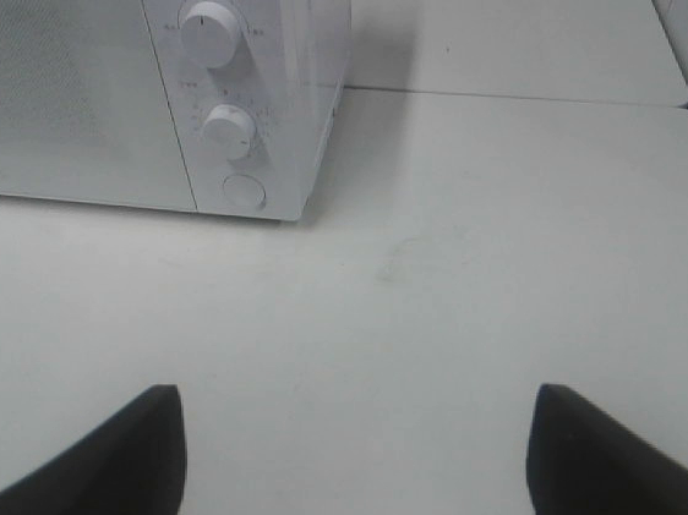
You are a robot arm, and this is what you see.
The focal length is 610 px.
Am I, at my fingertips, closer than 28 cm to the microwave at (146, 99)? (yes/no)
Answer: No
